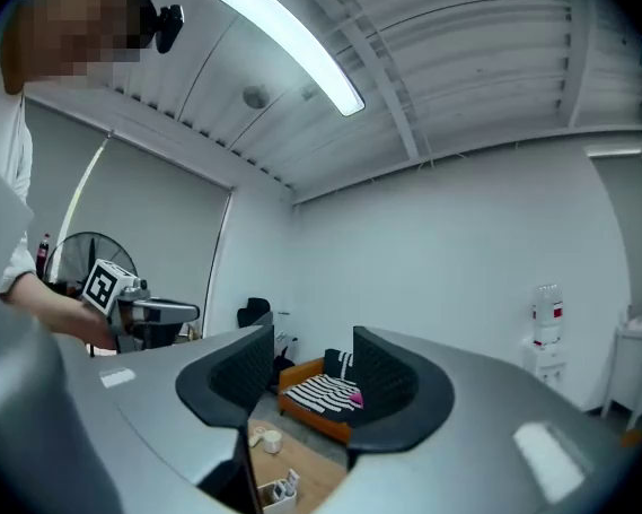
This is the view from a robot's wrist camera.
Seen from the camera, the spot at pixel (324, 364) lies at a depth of 1.75 metres.
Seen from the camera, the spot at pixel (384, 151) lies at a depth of 1.75 metres.
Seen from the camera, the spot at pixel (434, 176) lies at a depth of 1.57 metres.
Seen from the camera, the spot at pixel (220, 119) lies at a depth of 1.32 metres.
